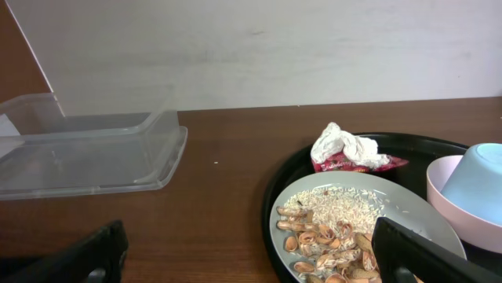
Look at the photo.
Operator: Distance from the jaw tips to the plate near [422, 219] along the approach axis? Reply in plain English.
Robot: Only counting the approach direction, the plate near [422, 219] is forward of the fingertip plane by 0.151 m.
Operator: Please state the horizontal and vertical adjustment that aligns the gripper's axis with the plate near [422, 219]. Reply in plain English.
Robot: The sideways and vertical offset from the gripper's axis to the plate near [422, 219] is 0.197 m right and 0.136 m down.
